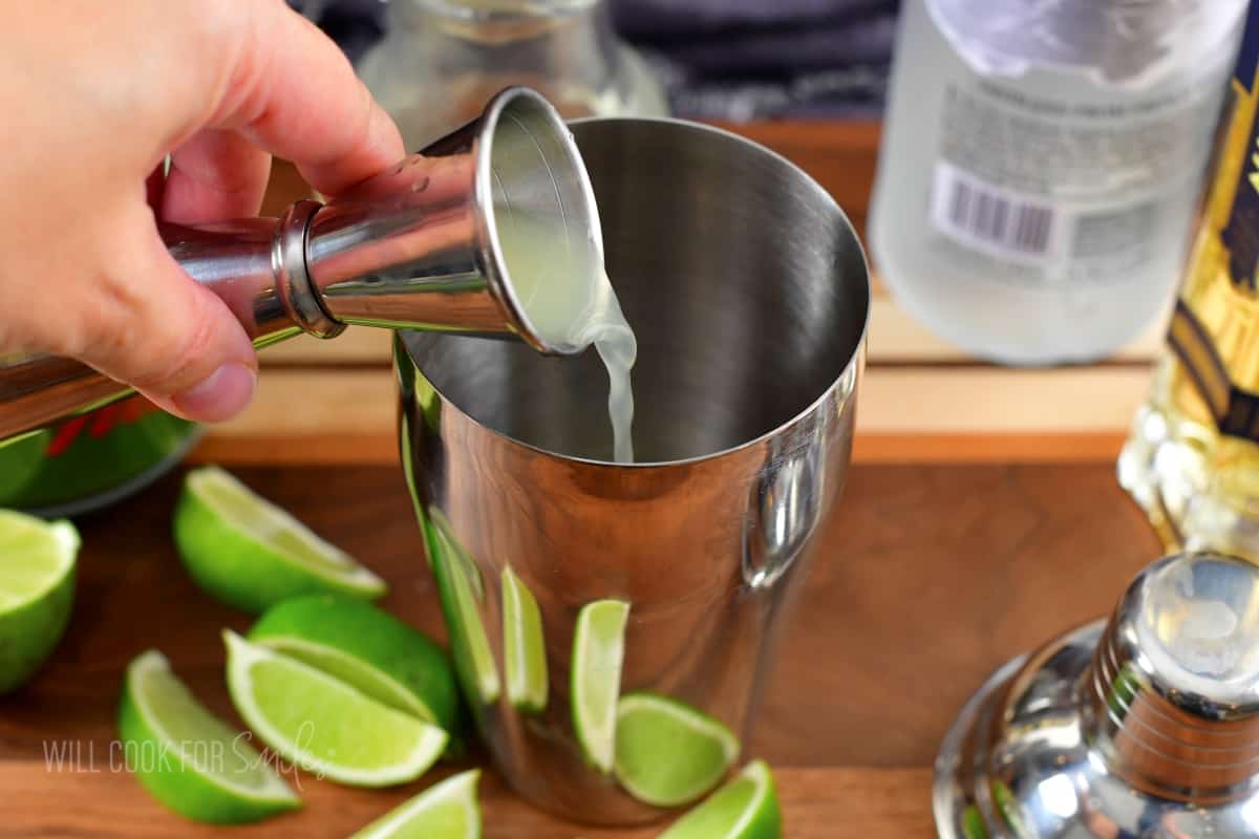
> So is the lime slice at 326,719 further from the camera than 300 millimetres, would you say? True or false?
true
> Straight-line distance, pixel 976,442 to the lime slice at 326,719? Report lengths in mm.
173
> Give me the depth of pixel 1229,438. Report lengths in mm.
523
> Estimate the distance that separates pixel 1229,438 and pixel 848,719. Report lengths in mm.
109
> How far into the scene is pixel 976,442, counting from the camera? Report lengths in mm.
555
